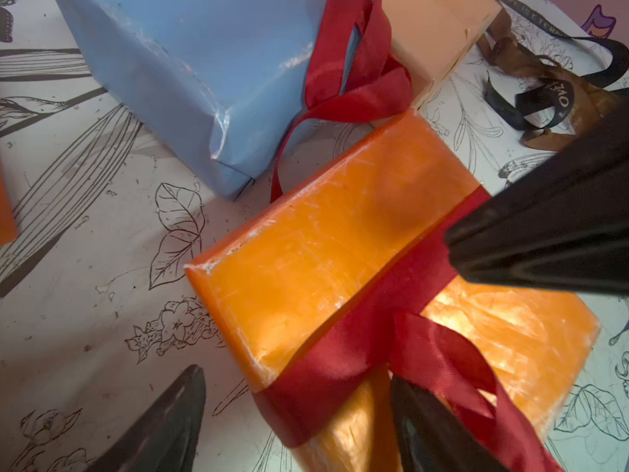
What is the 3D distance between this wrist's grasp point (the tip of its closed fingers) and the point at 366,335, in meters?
0.029

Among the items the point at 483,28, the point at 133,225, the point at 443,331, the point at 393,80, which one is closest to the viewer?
the point at 443,331

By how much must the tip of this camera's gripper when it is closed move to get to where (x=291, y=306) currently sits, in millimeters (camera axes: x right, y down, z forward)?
(-3, -25, 1)

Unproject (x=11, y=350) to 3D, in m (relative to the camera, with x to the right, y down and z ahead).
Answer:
(-0.156, 0.056, 0.128)

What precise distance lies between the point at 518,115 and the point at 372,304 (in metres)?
0.307

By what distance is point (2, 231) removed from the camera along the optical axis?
0.132m

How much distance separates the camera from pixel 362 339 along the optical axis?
0.326ft

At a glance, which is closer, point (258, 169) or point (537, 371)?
point (537, 371)

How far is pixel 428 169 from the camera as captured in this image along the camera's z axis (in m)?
0.130

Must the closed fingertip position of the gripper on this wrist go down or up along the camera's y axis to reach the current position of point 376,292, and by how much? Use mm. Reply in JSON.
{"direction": "up", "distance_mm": 28}

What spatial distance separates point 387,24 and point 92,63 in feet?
0.604

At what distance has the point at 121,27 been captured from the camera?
112 millimetres

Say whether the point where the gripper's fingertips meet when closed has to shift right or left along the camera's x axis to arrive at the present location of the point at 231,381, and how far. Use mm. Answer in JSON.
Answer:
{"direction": "left", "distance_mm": 43}

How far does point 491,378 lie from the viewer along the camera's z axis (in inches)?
3.57

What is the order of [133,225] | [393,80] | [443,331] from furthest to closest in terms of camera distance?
[133,225]
[393,80]
[443,331]

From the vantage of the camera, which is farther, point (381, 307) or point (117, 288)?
point (117, 288)

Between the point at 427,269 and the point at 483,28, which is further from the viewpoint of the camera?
the point at 483,28

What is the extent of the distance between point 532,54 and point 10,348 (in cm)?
52.9

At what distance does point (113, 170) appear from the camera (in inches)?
6.59

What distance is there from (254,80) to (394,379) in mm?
131

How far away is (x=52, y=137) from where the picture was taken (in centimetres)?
16.3

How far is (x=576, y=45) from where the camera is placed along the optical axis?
37.1cm

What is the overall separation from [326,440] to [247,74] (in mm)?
142

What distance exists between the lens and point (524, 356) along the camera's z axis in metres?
0.114

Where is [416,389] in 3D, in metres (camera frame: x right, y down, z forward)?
(0.033, 0.046, 0.088)

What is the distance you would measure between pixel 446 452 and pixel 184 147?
6.69 inches

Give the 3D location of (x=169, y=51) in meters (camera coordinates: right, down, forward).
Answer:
(-0.064, -0.076, 0.112)
